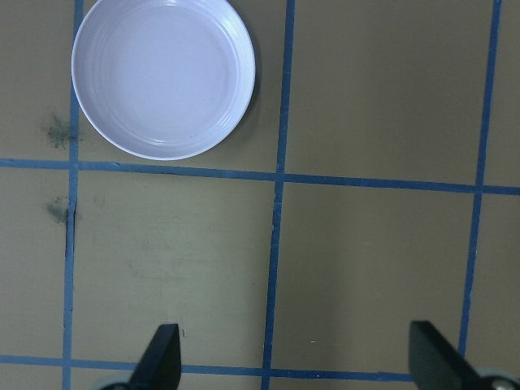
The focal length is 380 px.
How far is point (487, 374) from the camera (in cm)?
46.4
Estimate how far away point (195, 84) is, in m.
0.429
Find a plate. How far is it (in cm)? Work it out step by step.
Position in the image: (163, 68)
Endpoints: (72, 80), (253, 80)
Size in pixels = 253 - 72 = 181 px
True size ≈ 19.5 cm
Distance = focal length · true size / size in pixels = 380 · 19.5 / 181 = 40.9 cm
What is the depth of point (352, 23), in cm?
43.3
